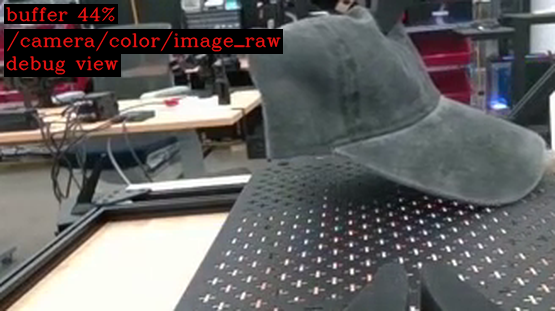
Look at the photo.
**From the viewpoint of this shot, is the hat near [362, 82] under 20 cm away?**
No

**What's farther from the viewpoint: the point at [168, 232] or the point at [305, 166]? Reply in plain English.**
The point at [168, 232] is the farther one.

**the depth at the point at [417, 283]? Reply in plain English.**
Maybe 23.5 cm.

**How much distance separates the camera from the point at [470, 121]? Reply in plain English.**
It's 33.6 cm away.

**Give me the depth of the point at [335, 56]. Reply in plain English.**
Close to 30.4 cm.

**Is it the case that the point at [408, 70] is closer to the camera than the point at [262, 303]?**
No

